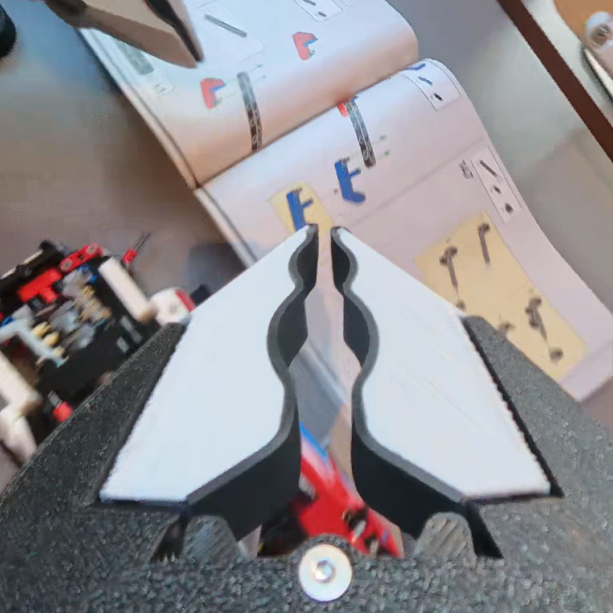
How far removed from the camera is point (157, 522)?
0.208 feet

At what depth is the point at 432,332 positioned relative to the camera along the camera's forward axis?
0.093 metres

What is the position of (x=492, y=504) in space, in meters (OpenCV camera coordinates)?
(0.026, 0.027, 0.064)

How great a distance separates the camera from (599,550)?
0.058 m

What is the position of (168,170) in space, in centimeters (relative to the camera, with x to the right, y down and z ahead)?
(-9.3, -9.4, 31.2)

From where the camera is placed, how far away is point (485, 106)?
341 millimetres

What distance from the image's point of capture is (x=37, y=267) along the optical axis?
264 mm

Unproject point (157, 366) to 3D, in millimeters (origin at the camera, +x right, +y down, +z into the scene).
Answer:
(-27, 10, 86)

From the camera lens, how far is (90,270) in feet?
0.877

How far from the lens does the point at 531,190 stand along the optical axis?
333mm

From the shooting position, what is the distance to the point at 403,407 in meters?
0.077

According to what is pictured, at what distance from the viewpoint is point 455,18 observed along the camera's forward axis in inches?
13.77
